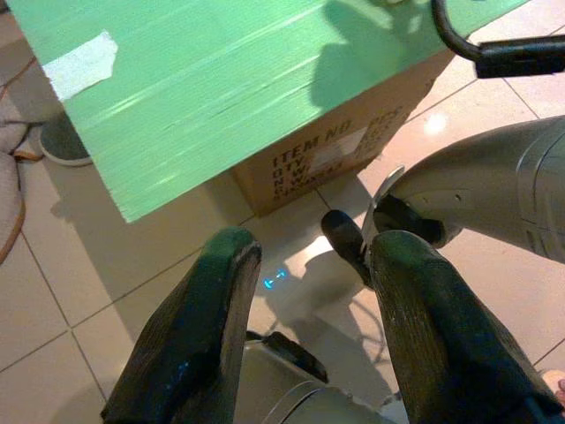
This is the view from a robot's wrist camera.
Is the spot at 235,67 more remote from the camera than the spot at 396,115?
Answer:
No
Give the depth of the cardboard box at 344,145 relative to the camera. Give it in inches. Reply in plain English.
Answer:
Roughly 21.8 in from the viewpoint.
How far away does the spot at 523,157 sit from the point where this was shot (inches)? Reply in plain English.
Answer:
9.4 in, roughly.
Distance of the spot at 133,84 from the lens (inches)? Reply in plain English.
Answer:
The depth is 9.1 in.
